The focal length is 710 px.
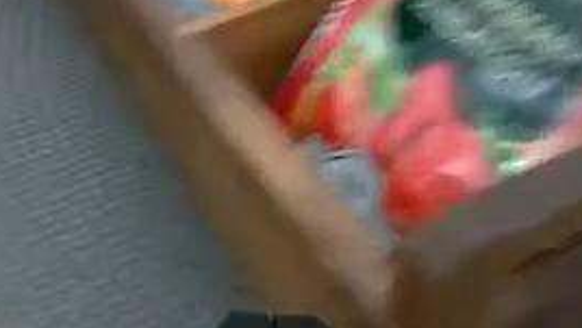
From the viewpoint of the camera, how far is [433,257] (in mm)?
100

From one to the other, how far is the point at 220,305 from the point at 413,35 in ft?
0.240

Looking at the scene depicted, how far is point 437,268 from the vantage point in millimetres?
100

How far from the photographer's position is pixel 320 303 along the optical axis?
0.426 ft

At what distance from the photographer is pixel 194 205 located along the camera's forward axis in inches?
7.29

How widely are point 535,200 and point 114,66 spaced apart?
0.475 feet

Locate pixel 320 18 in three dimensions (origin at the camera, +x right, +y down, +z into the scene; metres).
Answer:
(0.006, -0.034, 0.172)

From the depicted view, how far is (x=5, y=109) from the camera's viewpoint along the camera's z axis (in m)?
0.211

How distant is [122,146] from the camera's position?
0.200 m

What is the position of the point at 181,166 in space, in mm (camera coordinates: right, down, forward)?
(-29, 1, 187)

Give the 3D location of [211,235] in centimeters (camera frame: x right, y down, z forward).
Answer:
(-2.0, 1.8, 17.9)

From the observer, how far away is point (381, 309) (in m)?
0.111

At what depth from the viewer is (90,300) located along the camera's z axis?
165 millimetres

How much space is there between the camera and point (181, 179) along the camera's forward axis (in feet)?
0.626
